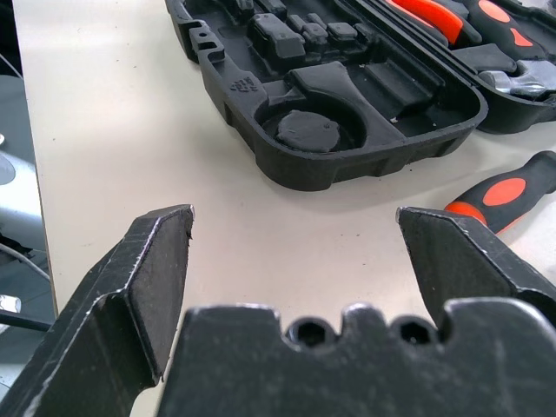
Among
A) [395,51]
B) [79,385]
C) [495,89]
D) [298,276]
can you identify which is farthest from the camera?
[395,51]

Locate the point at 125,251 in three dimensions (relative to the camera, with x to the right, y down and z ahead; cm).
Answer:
(-2.9, 0.9, 6.7)

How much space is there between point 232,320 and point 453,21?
0.299 metres

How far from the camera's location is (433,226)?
84mm

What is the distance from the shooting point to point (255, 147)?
17.0 cm

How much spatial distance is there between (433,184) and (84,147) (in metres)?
0.186

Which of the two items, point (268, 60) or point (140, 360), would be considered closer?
point (140, 360)

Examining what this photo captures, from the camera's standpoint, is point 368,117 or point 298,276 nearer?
point 298,276

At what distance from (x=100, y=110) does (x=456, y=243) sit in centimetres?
19.8

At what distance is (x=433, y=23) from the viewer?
27.1 cm

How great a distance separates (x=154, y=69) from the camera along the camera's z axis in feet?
0.749

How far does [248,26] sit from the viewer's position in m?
0.247

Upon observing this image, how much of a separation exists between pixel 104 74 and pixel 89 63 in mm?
16

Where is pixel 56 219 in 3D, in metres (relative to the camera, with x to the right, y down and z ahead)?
(-0.096, 0.007, 0.150)

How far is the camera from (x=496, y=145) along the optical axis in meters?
0.211

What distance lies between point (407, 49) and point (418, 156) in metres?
0.096

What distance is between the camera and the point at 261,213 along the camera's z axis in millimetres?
161

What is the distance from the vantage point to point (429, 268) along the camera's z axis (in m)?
0.088

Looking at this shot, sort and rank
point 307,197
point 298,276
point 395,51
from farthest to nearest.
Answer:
point 395,51 > point 307,197 > point 298,276

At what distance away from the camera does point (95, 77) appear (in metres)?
0.218

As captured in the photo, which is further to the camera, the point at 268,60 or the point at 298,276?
the point at 268,60

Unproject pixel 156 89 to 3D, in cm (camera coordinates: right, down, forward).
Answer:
(-7.4, -7.2, 21.5)
